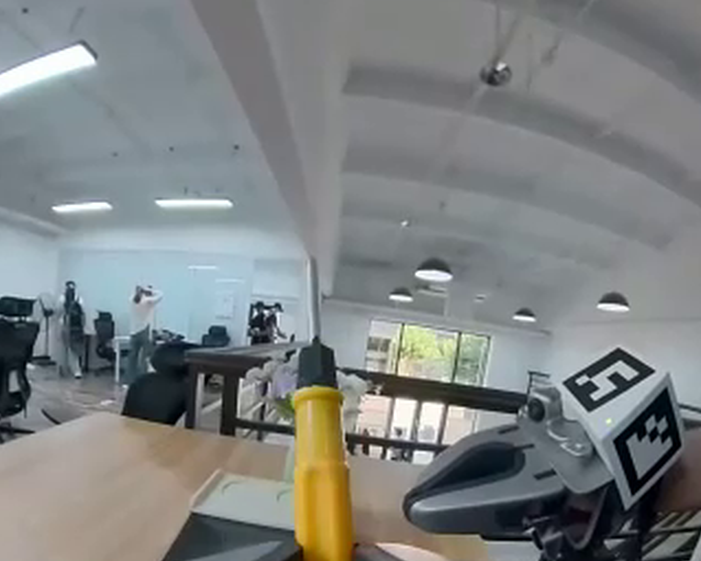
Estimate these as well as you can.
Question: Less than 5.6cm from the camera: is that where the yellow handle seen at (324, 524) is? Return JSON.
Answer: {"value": false}

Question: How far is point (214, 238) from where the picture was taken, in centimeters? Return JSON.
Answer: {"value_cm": 531.1}

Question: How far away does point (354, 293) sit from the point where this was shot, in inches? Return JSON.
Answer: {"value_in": 237.6}

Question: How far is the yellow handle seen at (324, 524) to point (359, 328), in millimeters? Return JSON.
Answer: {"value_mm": 5771}

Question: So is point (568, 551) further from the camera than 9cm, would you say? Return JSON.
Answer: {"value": true}

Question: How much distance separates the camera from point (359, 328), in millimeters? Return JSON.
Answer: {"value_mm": 5806}

